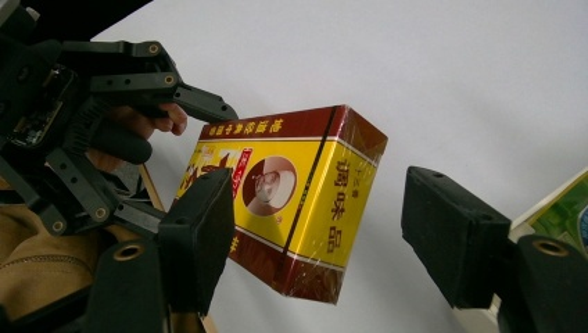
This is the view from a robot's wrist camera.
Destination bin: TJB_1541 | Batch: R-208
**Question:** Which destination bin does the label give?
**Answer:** The destination bin is TJB_1541.

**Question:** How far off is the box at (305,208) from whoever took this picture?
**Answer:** 0.104 m

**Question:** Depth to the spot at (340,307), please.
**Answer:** 0.236 m

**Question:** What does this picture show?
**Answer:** A red-and-yellow box with Chinese characters on it is seen between the dark jaws of a gripper, with another black gripper mechanism at the left.

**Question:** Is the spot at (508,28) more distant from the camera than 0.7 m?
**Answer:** nope

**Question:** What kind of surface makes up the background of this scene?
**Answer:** The background is a plain, pale grey-white surface.

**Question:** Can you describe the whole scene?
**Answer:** A shiny red-and-yellow box printed with Chinese characters sits tilted in the middle of the view, in front of a plain pale background. Black gripper jaws frame the bottom of the picture, and a second black gripper mechanism with a person's hand behind it is at the left. Part of a green-and-white item shows at the right edge.

